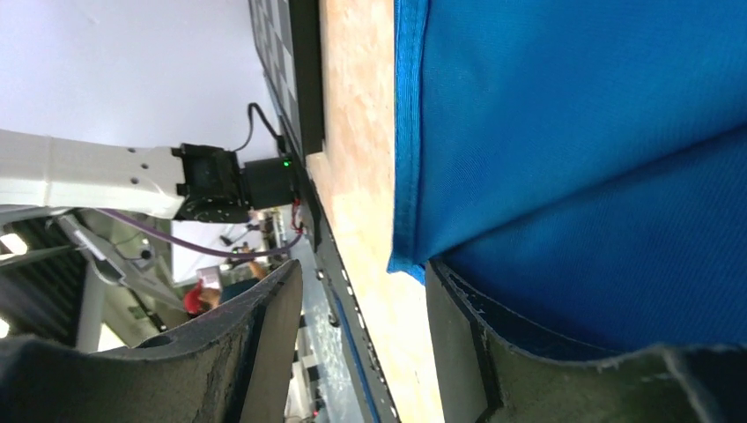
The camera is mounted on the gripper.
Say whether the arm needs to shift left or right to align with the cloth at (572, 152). right
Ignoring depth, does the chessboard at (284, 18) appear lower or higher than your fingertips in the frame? higher
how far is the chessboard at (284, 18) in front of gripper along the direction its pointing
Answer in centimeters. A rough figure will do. approx. 20cm
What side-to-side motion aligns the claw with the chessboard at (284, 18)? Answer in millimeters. 59mm left
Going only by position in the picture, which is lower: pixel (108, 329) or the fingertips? pixel (108, 329)
